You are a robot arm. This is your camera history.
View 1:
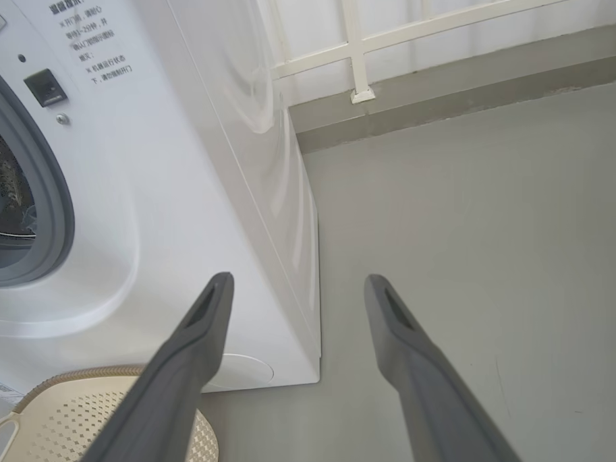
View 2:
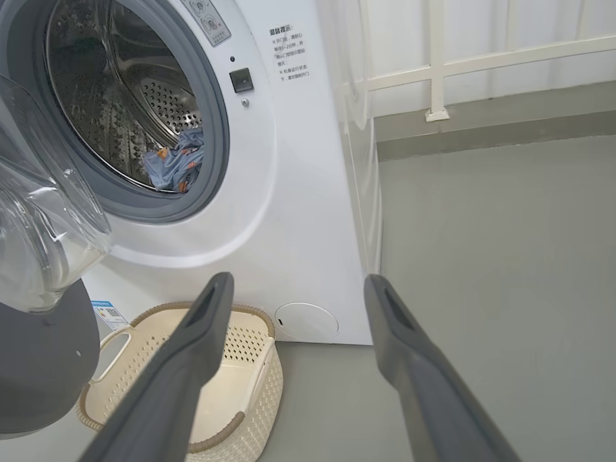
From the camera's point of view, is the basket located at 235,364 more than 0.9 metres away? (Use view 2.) no
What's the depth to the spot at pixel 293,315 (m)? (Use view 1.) approx. 0.372 metres
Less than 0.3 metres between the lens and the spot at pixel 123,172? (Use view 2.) no
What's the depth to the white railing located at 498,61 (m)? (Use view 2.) approx. 0.961 metres
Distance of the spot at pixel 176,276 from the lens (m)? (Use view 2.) approx. 0.530 metres
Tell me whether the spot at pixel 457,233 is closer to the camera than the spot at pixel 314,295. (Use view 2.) no
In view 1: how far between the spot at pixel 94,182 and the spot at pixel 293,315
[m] approx. 0.238 metres
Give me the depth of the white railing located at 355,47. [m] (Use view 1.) approx. 0.895 metres
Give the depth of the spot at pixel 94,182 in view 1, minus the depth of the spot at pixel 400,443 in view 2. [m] -0.172 metres
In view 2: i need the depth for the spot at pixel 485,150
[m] approx. 0.998 metres
